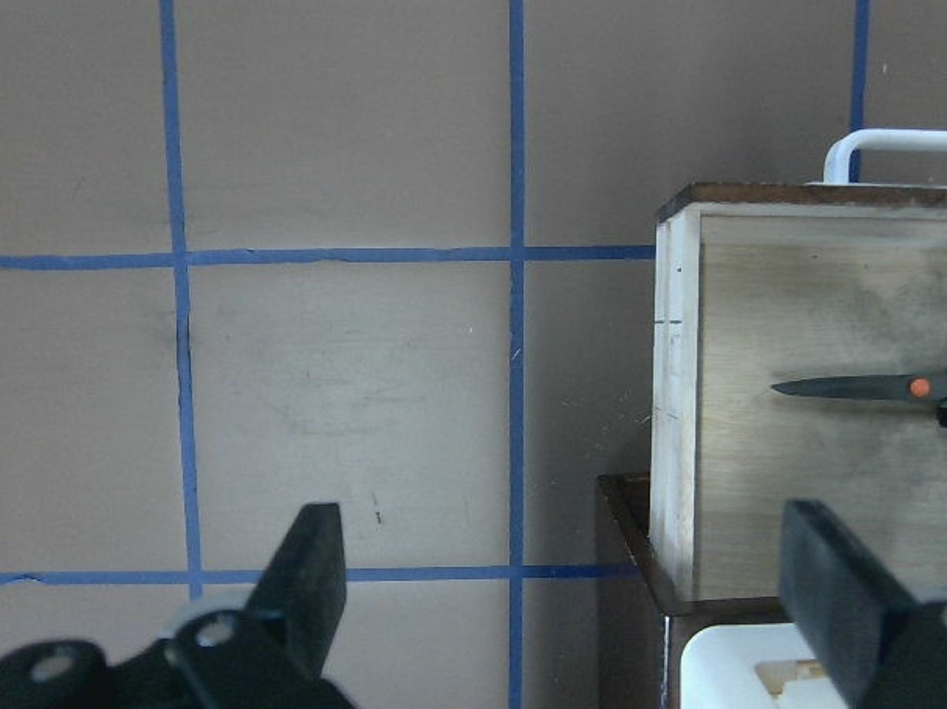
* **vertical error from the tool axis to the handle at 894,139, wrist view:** Up by 9.1 cm.
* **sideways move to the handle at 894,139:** Right by 18.2 cm.
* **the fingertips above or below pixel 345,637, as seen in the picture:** Above.
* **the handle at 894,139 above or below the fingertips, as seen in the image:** Above.
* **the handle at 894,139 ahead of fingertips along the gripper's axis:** 24.5 cm.
